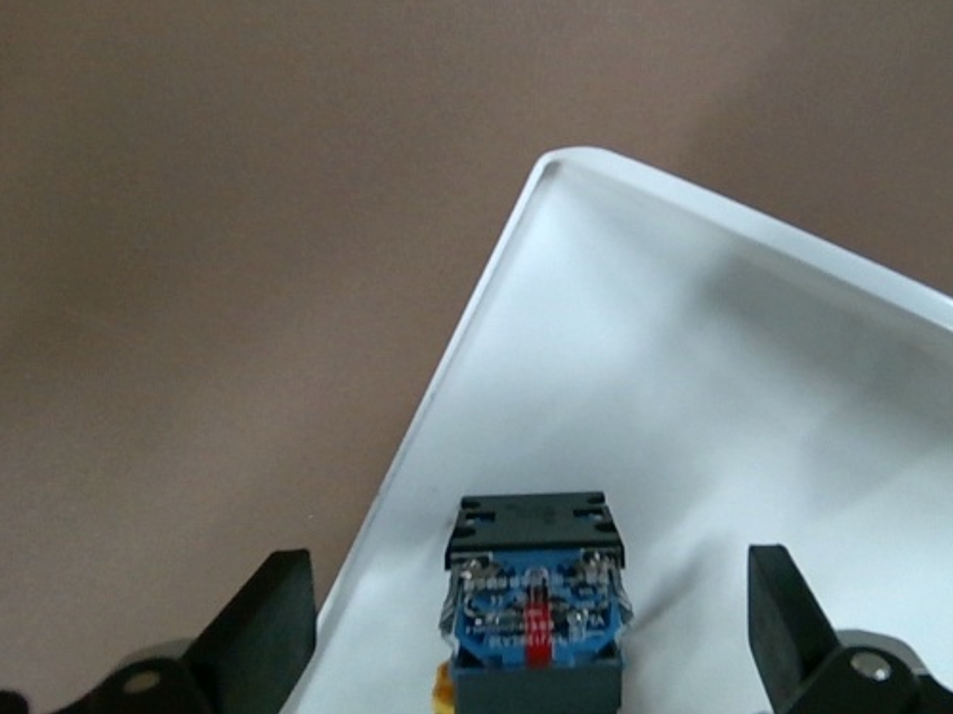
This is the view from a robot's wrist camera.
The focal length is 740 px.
To look directly at the shallow white tray at [766, 401], should a person sharing the camera's viewpoint turn right or left?
(A) right (B) left
(A)
Would tapping the shallow white tray at [766, 401] from the left move it closer to the middle of the image?
(A) yes (B) no
(B)
